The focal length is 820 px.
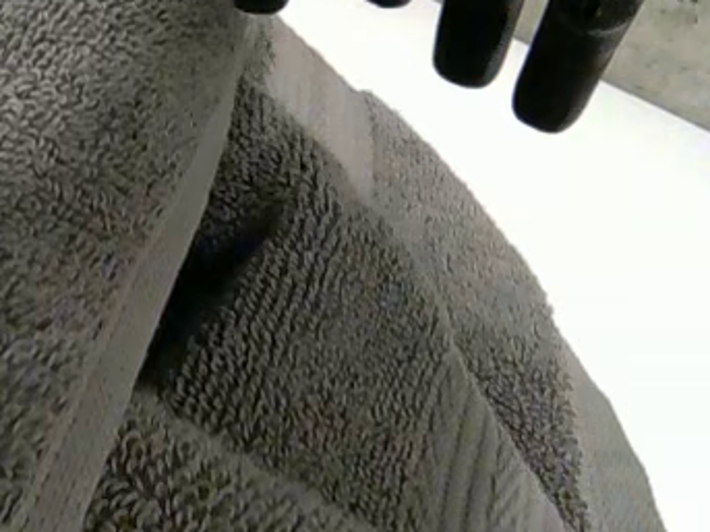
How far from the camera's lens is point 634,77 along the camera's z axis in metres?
0.676

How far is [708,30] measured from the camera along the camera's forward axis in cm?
64.6

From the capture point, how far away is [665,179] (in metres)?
0.576

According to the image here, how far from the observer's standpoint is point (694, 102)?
664 mm

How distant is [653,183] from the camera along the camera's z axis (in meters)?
0.566

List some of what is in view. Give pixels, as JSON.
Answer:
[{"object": "towel", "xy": [276, 516]}]
